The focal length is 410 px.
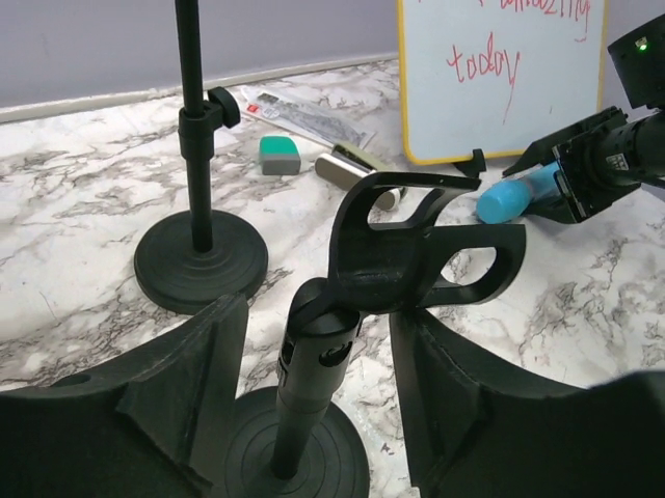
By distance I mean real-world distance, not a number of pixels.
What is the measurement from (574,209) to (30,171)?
55.3 cm

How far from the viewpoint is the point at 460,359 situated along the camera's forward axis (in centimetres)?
8.6

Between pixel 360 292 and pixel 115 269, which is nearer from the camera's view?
pixel 360 292

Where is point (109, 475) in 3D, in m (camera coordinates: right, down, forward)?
(-0.037, 0.036, 0.066)

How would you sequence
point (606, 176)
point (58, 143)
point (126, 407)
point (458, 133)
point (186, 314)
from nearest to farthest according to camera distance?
point (126, 407), point (186, 314), point (606, 176), point (58, 143), point (458, 133)

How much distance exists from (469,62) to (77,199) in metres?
0.465

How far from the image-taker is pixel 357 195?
11.9 cm

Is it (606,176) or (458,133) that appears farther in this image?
(458,133)

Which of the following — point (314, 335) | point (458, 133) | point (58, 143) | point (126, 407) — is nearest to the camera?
point (126, 407)

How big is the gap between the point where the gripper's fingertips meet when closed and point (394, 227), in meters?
0.041

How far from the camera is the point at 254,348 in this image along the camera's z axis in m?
0.318

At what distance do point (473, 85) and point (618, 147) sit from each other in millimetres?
199

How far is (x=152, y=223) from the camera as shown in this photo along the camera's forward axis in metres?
0.383

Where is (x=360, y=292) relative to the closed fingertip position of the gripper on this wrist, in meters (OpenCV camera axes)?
(0.014, -0.008, -0.031)

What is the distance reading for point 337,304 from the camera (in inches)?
4.86

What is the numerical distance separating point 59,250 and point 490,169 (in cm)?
51.3

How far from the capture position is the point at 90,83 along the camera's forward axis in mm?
502

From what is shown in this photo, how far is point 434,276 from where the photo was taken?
108mm

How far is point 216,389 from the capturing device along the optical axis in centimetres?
11.7

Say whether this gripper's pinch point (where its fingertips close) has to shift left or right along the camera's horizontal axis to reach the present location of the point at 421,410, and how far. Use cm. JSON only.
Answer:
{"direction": "right", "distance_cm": 2.9}

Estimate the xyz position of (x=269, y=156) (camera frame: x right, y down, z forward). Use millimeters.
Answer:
(-74, -109, 453)

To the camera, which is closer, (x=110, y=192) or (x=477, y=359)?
(x=477, y=359)

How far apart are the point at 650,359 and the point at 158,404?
461 millimetres

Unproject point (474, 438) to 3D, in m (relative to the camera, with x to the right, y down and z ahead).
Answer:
(0.023, 0.031, 0.067)

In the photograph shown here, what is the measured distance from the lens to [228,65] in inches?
23.84

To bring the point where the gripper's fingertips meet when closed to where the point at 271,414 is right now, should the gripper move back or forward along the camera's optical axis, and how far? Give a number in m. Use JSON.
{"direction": "forward", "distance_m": 0.122}

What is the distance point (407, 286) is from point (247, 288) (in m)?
0.249
